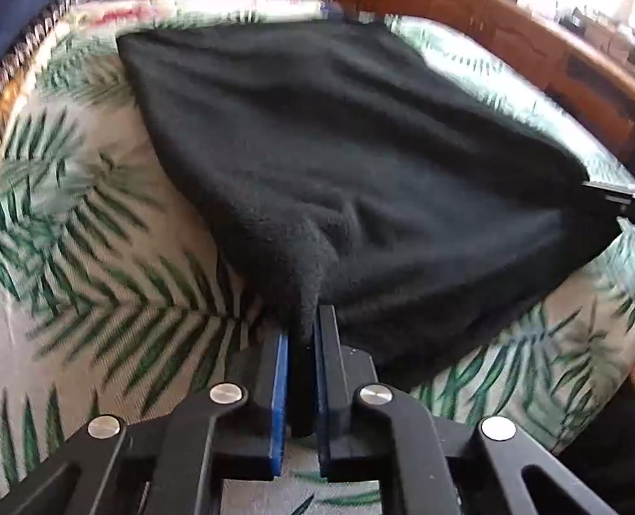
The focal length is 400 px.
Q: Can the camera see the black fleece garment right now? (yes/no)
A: yes
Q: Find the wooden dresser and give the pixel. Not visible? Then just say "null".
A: column 503, row 16
